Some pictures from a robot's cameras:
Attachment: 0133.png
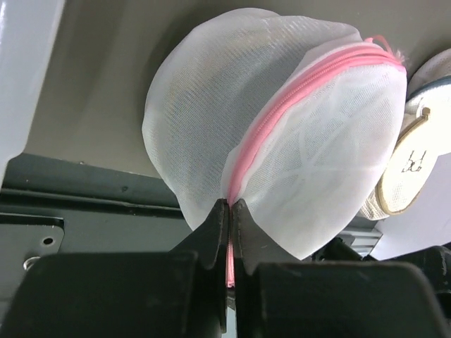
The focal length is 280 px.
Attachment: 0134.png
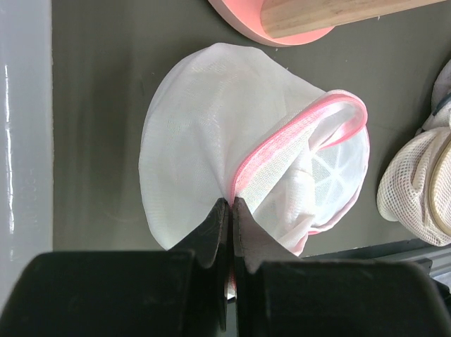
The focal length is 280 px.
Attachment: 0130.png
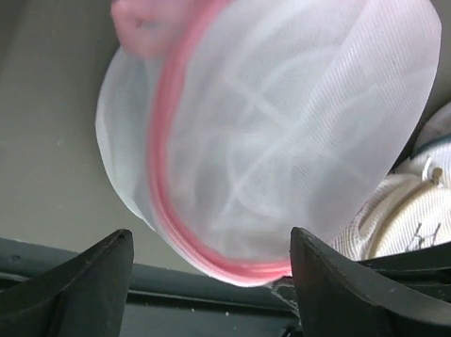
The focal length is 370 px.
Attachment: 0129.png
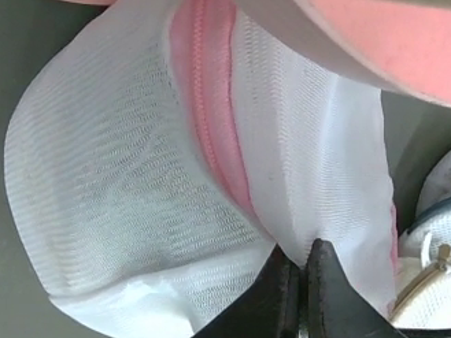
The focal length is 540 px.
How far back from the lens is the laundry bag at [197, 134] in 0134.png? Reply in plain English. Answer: It's about 173 mm away.
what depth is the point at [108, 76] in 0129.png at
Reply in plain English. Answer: 186 mm, roughly.
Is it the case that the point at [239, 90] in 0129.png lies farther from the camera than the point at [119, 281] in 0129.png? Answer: No.
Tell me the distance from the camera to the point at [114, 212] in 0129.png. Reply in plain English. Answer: About 191 mm.
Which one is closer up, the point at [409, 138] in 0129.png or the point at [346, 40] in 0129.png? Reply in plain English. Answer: That would be the point at [346, 40] in 0129.png.
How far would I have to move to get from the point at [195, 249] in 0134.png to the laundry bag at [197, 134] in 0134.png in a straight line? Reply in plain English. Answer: roughly 103 mm
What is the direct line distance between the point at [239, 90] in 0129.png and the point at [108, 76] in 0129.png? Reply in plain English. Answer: Around 66 mm, point to point.
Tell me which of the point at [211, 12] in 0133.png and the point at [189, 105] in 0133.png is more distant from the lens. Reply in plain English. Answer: The point at [211, 12] in 0133.png is more distant.
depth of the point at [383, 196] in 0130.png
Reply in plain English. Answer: It's 411 mm away.
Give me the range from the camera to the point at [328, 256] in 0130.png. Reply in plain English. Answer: Around 109 mm.
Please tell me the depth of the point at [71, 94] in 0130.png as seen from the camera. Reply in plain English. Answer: That's 226 mm.
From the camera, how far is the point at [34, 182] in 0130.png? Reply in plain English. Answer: The camera is 234 mm from the point at [34, 182] in 0130.png.
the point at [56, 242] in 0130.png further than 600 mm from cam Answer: No.
